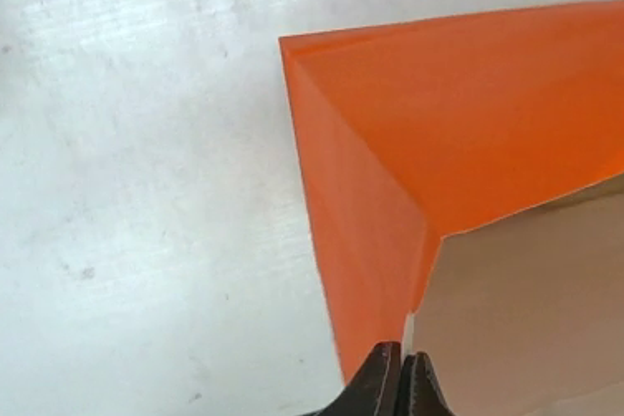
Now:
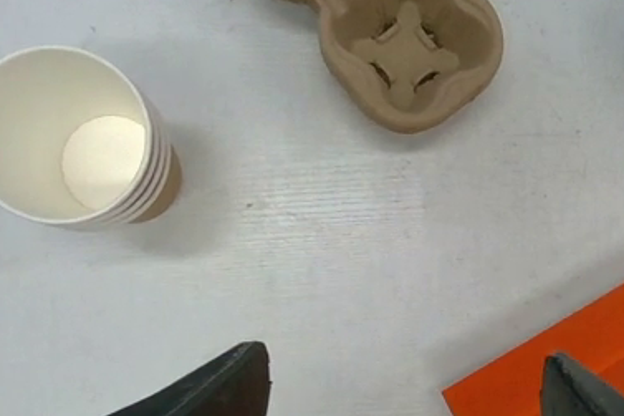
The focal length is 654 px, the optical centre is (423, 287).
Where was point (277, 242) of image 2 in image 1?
[61, 91]
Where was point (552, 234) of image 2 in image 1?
[407, 16]
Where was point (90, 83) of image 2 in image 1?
out of view
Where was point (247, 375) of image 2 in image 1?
on the gripper
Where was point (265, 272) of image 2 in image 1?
[59, 132]
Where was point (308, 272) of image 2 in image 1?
[113, 122]
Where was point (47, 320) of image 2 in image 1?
out of view
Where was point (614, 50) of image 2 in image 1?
out of view
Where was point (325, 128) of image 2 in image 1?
out of view
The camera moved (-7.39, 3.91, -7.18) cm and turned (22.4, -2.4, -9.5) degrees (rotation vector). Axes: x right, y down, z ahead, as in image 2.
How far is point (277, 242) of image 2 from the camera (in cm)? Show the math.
Same point in image 1: (61, 91)
Lens distortion: small
Corrected for the turn = (61, 91) rotated by (-22.4, 2.4, 9.5) degrees = (128, 302)
Parallax in x = 128 - 277 = -149 px
Pixels from centre = 128 - 423 = -295 px
Depth = (focal length * move right - pixels from centre * move ahead) / parallax = (654 * (-7.39) - (-295) * (-7.18)) / (-149) = (-4833.06 - 2118.1) / (-149) = -6951.16 / (-149) = 46.7 cm
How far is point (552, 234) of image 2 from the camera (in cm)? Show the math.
Same point in image 1: (407, 16)
Lens distortion: small
Corrected for the turn = (407, 16) rotated by (-22.4, 2.4, 9.5) degrees = (456, 288)
Parallax in x = 456 - 552 = -96 px
Pixels from centre = 456 - 423 = 33 px
Depth = (focal length * move right - pixels from centre * move ahead) / parallax = (654 * (-7.39) - 33 * (-7.18)) / (-96) = (-4833.06 - (-236.94)) / (-96) = -4596.12 / (-96) = 47.9 cm
